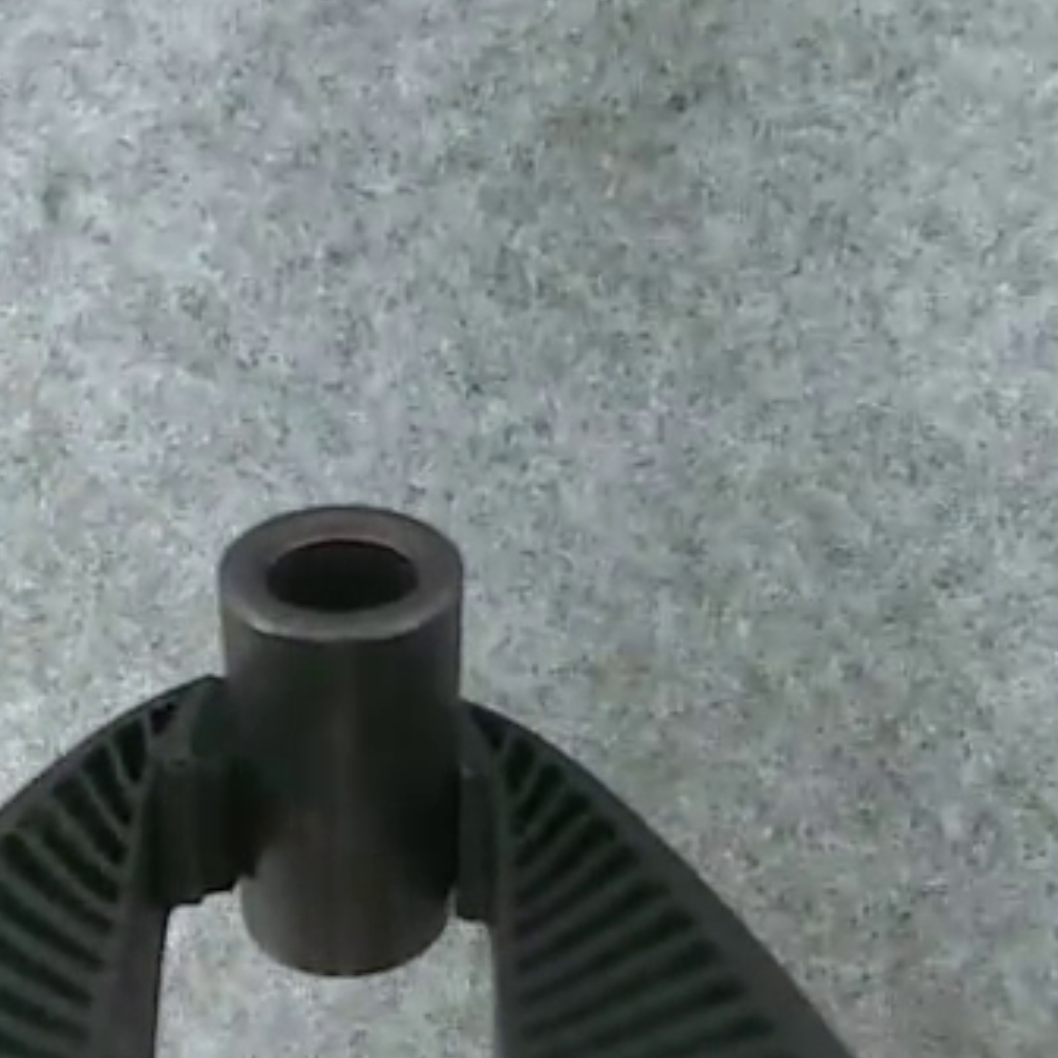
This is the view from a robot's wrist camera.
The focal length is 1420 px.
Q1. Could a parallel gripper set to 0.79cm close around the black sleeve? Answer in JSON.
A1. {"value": false}

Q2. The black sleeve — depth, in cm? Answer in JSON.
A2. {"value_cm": 11.4}

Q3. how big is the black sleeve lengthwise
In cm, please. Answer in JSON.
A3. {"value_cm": 4.2}

